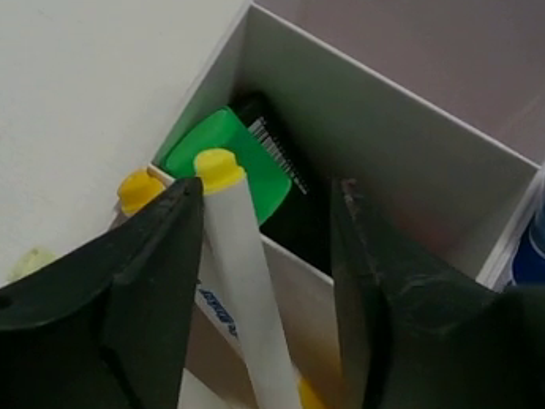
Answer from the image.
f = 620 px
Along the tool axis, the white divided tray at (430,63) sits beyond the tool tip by 7.6cm.
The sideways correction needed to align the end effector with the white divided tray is 5.7cm right.
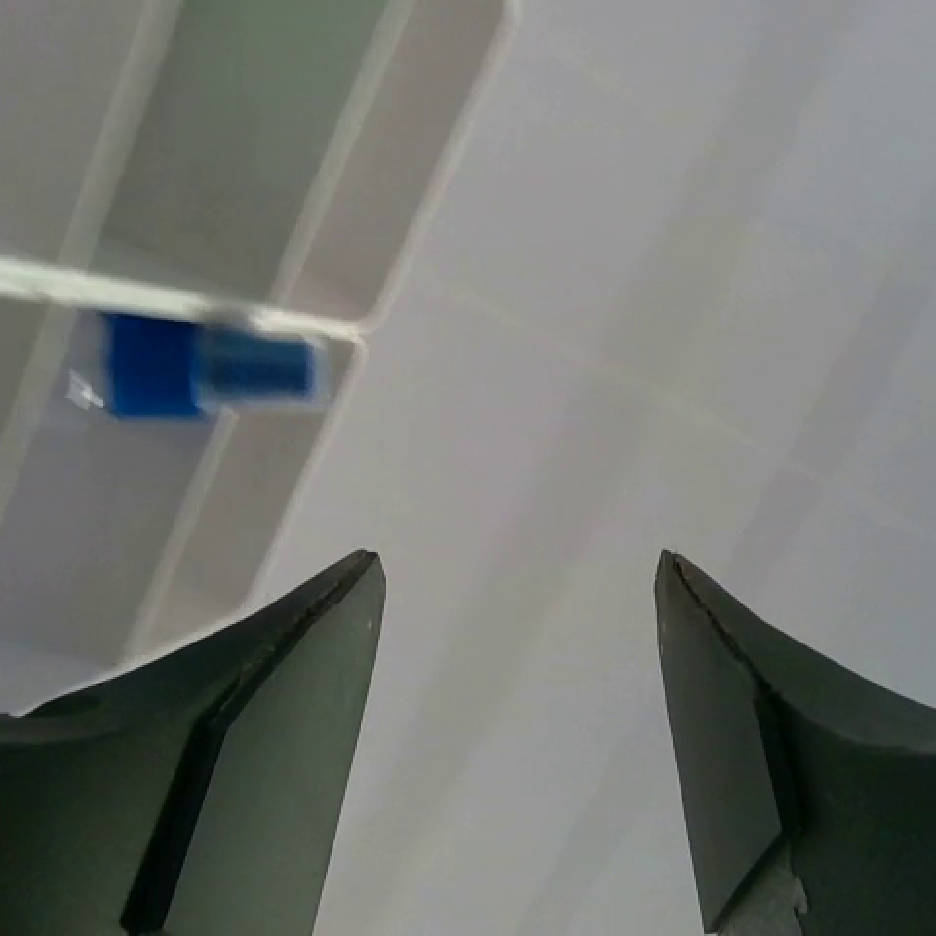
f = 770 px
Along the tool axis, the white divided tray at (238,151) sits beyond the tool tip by 6.9cm.
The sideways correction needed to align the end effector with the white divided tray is 5.8cm left.
